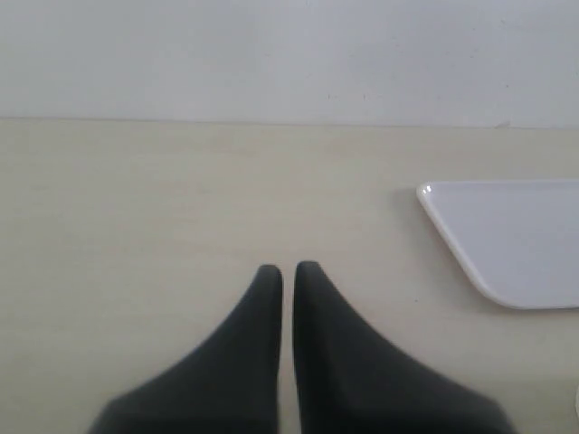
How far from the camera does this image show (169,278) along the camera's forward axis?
1.254 ft

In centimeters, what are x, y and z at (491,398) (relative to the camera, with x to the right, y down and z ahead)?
(13.4, 13.2, 29.5)

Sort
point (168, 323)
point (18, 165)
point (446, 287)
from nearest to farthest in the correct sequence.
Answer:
point (168, 323), point (446, 287), point (18, 165)

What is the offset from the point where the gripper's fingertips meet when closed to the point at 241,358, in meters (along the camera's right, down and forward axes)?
(-0.009, -0.007, -0.050)

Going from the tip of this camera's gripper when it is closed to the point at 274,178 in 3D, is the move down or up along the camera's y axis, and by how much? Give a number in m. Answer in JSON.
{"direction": "up", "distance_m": 0.054}

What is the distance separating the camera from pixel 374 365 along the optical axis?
0.069 metres

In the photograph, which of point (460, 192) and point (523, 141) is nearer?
point (460, 192)

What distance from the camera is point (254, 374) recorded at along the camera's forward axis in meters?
0.064

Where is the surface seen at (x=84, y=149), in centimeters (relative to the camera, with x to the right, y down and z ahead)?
(-26.4, -6.1, 58.2)

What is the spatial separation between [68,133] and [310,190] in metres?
0.359

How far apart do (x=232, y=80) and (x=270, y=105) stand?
66 mm

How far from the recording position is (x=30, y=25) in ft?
1.969

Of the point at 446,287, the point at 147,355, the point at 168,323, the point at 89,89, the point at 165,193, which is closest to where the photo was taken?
the point at 147,355

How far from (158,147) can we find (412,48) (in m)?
0.377

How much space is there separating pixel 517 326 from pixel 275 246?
0.210 metres

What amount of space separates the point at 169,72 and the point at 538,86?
538 mm

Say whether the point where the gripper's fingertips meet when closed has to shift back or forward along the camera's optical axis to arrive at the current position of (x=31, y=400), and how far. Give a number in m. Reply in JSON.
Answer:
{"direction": "forward", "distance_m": 0.164}

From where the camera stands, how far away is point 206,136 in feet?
2.072

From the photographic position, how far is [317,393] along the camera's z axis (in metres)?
0.075

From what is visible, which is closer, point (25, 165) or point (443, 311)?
point (443, 311)

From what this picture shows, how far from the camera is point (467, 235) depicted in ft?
1.454

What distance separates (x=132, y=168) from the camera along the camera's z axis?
54.4 cm

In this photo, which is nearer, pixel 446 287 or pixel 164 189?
pixel 446 287

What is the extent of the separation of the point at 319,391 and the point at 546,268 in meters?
0.403

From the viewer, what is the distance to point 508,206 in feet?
1.614

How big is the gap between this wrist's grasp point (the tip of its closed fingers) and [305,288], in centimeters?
2.3

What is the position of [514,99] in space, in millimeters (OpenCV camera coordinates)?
(338, -146, 671)
